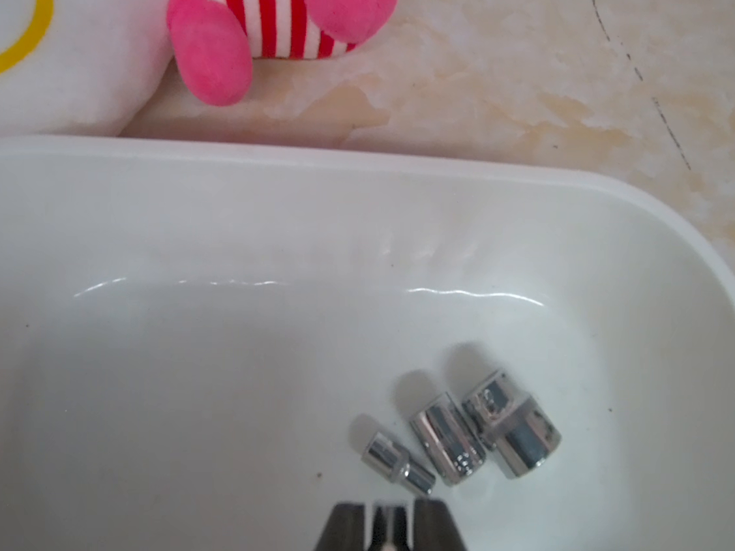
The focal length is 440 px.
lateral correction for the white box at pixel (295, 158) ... Left by 0.025 meters.
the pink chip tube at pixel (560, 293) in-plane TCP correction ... Pink chip tube not found.
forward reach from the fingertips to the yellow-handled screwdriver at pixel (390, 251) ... Not in view.
